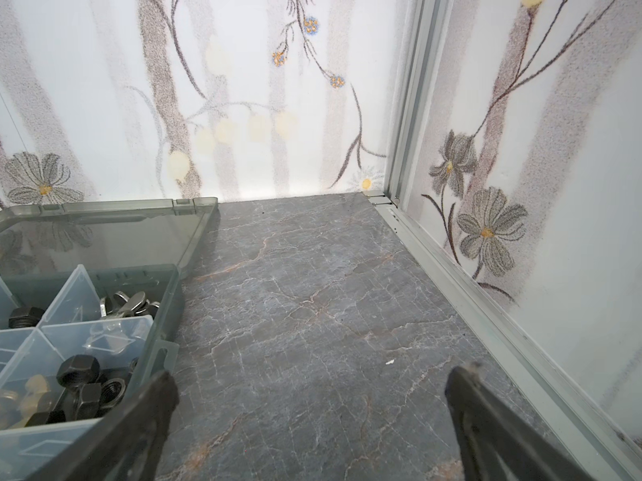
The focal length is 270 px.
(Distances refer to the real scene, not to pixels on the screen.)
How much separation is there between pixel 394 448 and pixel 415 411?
0.103 feet

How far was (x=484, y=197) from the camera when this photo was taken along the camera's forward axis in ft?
1.211

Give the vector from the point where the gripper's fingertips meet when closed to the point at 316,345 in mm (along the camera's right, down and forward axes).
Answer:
(1, 42, 156)

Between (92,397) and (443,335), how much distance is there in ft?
0.939

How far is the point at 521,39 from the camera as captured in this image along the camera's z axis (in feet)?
0.982

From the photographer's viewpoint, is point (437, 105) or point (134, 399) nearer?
point (134, 399)

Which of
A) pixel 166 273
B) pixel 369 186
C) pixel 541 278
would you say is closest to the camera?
pixel 166 273

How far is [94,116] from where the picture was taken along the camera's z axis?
383 millimetres

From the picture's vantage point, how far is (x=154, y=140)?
42.0 cm

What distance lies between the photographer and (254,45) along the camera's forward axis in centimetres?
39.3

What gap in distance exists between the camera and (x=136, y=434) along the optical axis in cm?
7.7

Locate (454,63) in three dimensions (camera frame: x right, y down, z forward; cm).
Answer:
(18.9, -23.7, 39.0)

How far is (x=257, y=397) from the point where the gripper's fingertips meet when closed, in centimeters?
14.1

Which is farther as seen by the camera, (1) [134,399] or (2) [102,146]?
(2) [102,146]

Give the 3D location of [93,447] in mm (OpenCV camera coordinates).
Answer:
(-54, 45, 63)

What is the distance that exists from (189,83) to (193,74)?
1.4cm

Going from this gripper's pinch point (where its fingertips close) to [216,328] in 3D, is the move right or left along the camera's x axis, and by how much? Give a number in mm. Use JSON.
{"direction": "left", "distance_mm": 94}

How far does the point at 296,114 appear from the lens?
0.458 metres

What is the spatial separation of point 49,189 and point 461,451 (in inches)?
23.53

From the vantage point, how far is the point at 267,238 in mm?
378

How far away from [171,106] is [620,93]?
514 millimetres

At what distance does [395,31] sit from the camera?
0.433 m

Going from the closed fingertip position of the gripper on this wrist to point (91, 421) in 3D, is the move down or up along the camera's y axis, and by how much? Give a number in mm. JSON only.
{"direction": "down", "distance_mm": 41}

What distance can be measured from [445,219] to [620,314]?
0.737ft

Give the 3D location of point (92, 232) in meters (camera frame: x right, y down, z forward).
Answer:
(-0.319, -0.011, 0.364)

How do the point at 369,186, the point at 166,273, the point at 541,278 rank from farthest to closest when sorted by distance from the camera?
1. the point at 369,186
2. the point at 541,278
3. the point at 166,273

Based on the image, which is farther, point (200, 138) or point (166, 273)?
point (200, 138)
